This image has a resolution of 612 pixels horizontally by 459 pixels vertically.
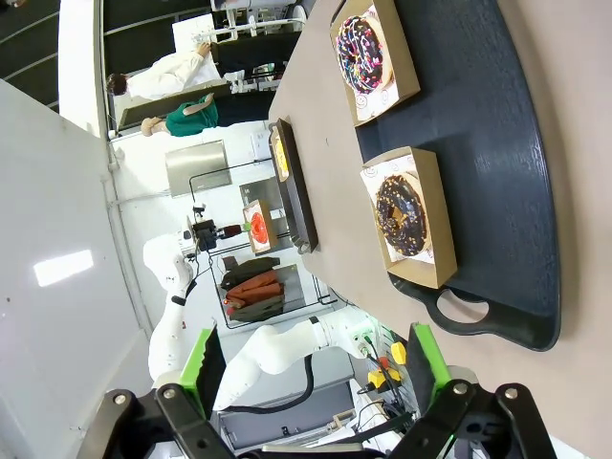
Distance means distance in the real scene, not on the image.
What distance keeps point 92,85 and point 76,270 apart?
2.26 meters

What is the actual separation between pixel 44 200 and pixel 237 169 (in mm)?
2385

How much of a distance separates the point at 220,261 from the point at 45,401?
2805mm

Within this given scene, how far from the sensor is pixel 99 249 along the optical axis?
3217 mm

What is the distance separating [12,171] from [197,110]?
63.04 inches

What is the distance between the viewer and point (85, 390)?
2164 millimetres

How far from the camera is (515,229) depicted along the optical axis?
0.25m

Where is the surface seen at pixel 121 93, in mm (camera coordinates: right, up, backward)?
(-1445, 1125, -2280)

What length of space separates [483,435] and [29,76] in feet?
16.21

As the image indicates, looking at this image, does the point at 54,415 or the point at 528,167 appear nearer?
the point at 528,167

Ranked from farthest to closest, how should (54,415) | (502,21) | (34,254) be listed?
(34,254) > (54,415) > (502,21)

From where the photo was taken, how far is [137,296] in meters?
3.82

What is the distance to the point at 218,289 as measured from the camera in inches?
165.48

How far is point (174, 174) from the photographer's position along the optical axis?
405.8 cm

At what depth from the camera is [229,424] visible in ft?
13.95

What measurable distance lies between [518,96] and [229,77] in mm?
3108

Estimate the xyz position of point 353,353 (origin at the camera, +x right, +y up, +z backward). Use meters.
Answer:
(0.152, -0.382, -1.096)

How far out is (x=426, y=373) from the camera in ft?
0.33

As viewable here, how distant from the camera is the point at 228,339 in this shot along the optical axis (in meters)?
4.29

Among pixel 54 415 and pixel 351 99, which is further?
pixel 54 415

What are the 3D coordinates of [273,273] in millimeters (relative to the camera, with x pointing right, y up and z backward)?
(-412, -452, -4283)

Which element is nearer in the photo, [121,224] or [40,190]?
[40,190]

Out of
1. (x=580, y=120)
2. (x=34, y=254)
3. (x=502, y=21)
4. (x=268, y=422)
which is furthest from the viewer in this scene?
(x=268, y=422)
